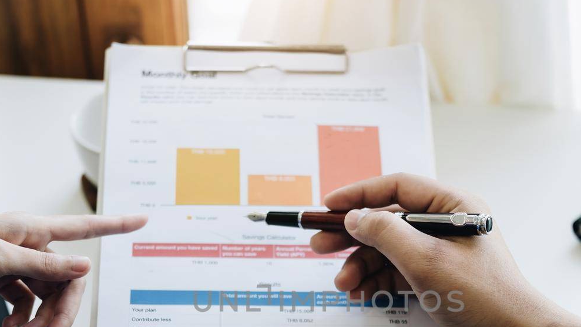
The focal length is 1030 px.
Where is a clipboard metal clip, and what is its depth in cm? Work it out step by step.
Pixel: (265, 57)
Opposite edges: (183, 57), (348, 59)
Size in the image = sqrt((348 - 183)**2 + (59 - 57)**2) = 165 px
Actual size ~ 11.6 cm
Distance from the camera = focal length * actual size / size in the image = 1030 * 11.6 / 165 = 72.4 cm
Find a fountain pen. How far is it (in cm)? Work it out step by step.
Pixel: (411, 218)
Opposite edges: (248, 216), (492, 224)
Size in the image = sqrt((492 - 248)**2 + (224 - 216)**2) = 244 px
Actual size ~ 14.7 cm
Distance from the camera = focal length * actual size / size in the image = 1030 * 14.7 / 244 = 62.1 cm
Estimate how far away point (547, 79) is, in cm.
84.3
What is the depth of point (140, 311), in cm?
62.9
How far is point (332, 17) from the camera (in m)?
0.831
